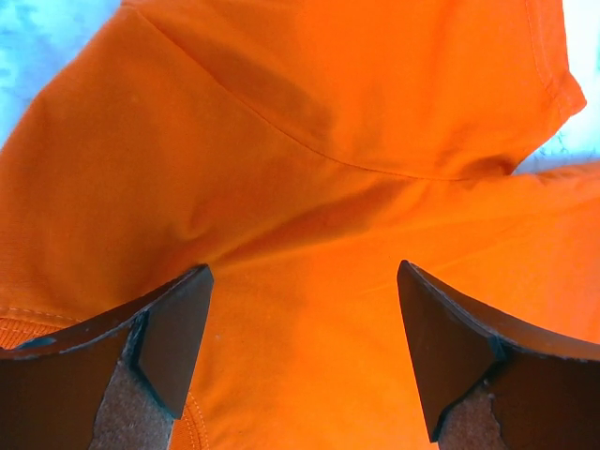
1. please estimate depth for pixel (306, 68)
0.140 m
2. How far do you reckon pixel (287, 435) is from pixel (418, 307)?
0.119 m
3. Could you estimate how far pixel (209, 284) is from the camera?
0.148 m
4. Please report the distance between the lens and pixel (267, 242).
0.157 m
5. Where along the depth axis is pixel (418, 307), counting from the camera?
0.121 m
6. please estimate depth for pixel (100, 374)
0.071 m
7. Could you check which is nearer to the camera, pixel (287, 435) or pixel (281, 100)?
Pixel (281, 100)
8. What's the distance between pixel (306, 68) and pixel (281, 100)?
0.015 m
